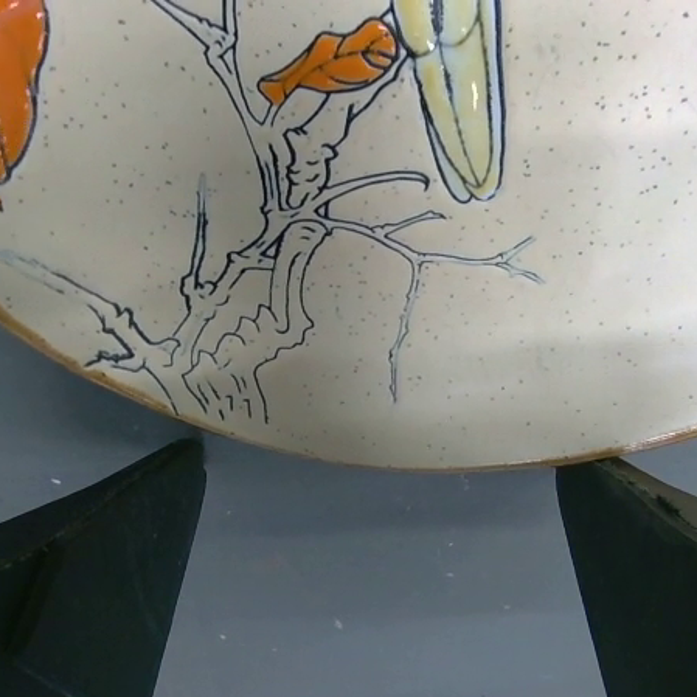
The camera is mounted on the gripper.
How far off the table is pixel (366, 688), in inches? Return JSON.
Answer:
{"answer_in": 0.0}
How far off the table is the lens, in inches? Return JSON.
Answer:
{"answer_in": 4.6}
